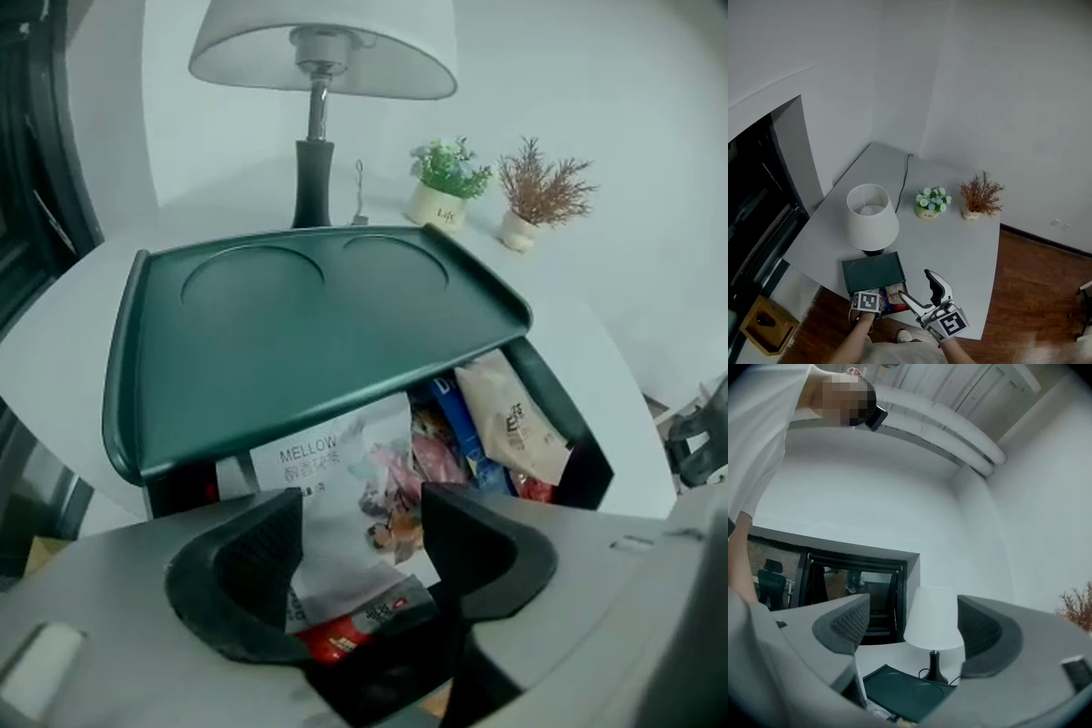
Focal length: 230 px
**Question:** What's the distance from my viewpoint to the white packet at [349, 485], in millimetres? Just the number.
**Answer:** 95

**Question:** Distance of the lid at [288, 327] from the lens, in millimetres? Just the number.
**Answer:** 106

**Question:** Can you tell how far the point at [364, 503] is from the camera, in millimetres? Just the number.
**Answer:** 93

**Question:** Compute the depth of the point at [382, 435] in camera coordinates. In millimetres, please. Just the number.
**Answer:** 110

